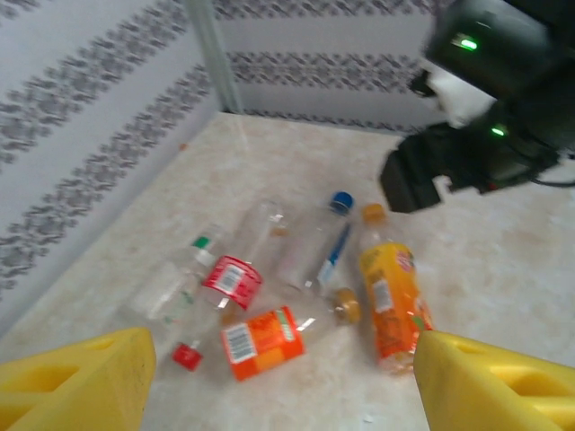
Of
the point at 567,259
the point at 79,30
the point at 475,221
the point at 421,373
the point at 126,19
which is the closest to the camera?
the point at 421,373

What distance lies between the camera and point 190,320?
17.19 inches

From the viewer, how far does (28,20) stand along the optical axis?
45.0 centimetres

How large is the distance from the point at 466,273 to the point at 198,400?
342 millimetres

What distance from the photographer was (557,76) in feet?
0.67

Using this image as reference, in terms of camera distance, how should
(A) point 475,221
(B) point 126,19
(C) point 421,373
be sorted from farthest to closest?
(B) point 126,19, (A) point 475,221, (C) point 421,373

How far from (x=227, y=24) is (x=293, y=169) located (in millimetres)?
328

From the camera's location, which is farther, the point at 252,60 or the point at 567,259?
the point at 252,60

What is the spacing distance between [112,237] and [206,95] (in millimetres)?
370

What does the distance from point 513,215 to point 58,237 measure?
25.96 inches

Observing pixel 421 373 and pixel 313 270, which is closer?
pixel 421 373

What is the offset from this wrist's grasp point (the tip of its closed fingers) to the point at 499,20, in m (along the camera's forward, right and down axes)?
(0.099, 0.119, -0.144)

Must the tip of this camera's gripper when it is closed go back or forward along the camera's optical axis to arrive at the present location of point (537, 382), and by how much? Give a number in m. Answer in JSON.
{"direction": "back", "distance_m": 0.024}

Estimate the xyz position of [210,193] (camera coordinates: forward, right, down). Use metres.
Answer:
(0.607, -0.121, -0.043)

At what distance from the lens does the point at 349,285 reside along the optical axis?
44.0 cm

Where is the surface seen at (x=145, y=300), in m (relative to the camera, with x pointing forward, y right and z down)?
(0.423, -0.164, 0.098)

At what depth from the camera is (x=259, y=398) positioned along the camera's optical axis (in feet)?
1.22

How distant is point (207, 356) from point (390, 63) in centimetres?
54.0

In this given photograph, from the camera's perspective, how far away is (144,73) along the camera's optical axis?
0.62 metres

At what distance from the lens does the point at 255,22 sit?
25.77 inches

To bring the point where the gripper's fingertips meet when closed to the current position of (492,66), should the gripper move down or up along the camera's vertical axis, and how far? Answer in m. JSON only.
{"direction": "up", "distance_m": 0.124}

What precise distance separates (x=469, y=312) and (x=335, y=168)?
30.0cm

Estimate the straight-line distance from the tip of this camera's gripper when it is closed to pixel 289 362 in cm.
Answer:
32.4

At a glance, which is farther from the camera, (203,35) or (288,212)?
(203,35)

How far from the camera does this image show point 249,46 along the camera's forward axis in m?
0.70

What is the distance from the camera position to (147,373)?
9.1 centimetres

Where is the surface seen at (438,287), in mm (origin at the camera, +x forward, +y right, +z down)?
(416, 186, 82)
